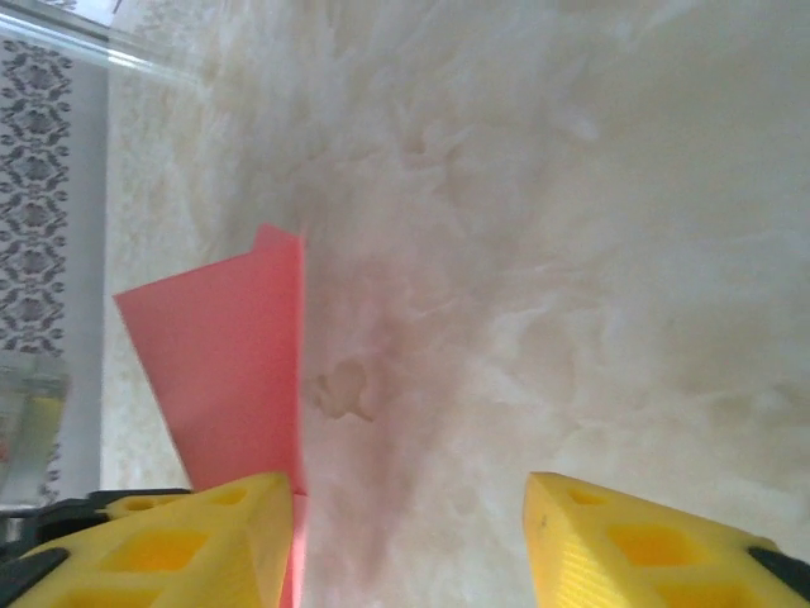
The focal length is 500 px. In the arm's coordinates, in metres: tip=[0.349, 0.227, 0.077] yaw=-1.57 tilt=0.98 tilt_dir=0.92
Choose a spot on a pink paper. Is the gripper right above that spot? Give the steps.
Pink paper: at (215, 329)
Going straight down, the gripper lands at: (592, 448)
Gap right in the image ≈ -0.110 m
Gap up in the image ≈ 0.035 m
Image right, in the arm's axes = (cos(yaw), sin(yaw)) = (cos(-1.57), sin(-1.57)) = (0.001, -1.000)
Image up, in the arm's axes = (-sin(yaw), cos(yaw)) = (1.000, 0.001)
Move = gap right × image right + gap up × image up = -0.110 × (0.001, -1.000) + 0.035 × (1.000, 0.001) = (0.035, 0.110) m
Target = tip + move = (0.349, 0.227) + (0.035, 0.110) = (0.384, 0.337) m
Distance to move = √(0.035² + 0.110²) = 0.115 m
Lined up (within 0.02 m)? 0.115 ≥ 0.02, so no
